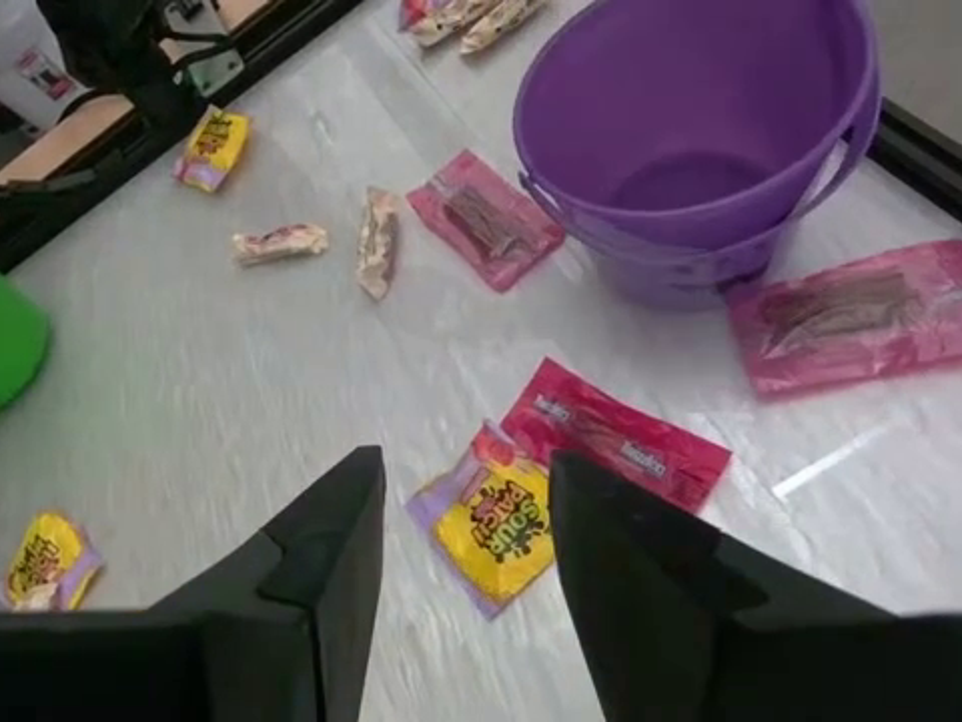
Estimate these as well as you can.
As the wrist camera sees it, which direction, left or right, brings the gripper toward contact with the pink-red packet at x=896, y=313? right
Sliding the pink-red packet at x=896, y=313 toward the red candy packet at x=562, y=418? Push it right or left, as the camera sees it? left
